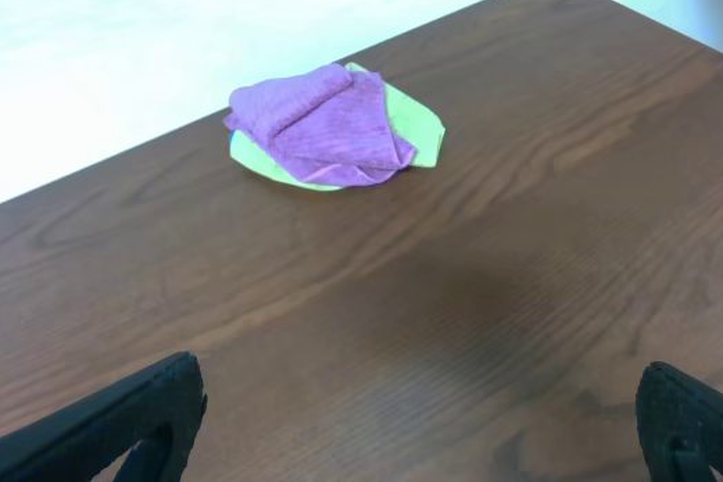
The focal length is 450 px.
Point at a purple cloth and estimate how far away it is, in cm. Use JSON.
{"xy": [311, 115], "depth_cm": 45.2}
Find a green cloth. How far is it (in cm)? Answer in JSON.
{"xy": [415, 122], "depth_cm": 48.5}
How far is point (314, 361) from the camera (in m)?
0.37
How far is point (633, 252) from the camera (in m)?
0.39
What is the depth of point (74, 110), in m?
0.55
